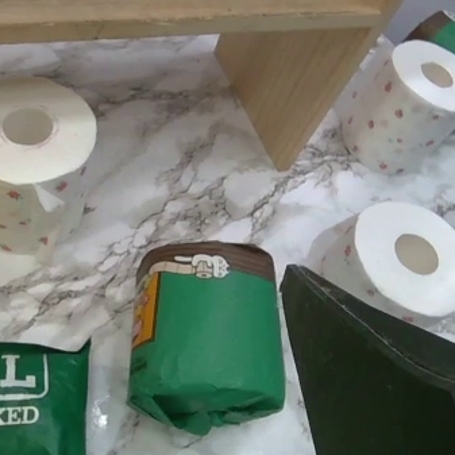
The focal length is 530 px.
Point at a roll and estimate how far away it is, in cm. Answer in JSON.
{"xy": [420, 95], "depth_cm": 54.5}
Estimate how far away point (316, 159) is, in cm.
62.3
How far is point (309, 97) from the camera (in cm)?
51.8
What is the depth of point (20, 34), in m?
0.332
